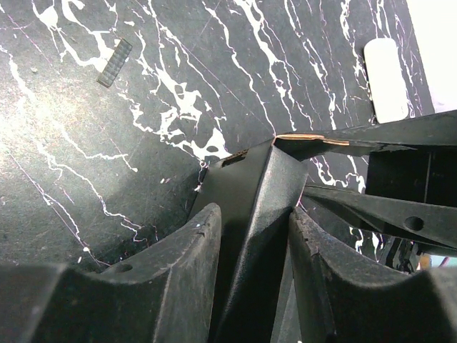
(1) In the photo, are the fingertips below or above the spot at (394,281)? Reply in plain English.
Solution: The fingertips appear above the spot at (394,281) in the photo.
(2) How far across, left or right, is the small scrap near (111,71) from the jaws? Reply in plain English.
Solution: Measured sideways from the fingers, the position of the small scrap near (111,71) is 3.0 inches left.
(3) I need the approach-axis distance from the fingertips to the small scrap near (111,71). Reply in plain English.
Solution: Along the tool axis, the small scrap near (111,71) sits beyond the tool tip by 2.6 inches.
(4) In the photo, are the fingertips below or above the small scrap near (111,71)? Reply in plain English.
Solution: The fingertips appear below the small scrap near (111,71) in the photo.
